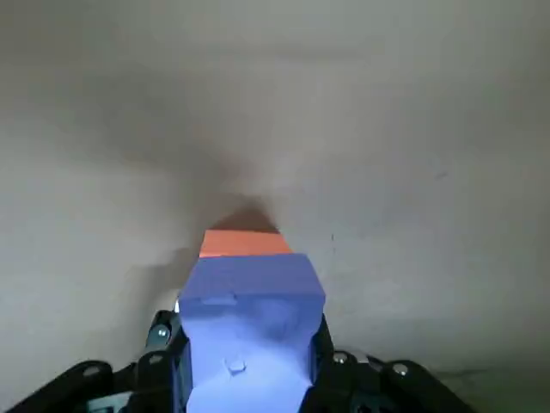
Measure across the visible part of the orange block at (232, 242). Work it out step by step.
Actual size ≈ 6.2 cm
Endpoints: (201, 243), (285, 241)
Apparent size = √((285 - 201)² + (243 - 241)²) = 84 px
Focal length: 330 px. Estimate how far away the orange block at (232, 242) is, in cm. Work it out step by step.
Distance = focal length · actual size / apparent size = 330 · 6.2 / 84 = 24.4 cm
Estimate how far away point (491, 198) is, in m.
0.286
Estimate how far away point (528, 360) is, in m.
0.322
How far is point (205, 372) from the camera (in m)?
0.130
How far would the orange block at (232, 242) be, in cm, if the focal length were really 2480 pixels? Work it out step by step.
Distance = focal length · actual size / apparent size = 2480 · 6.2 / 84 = 183.0 cm
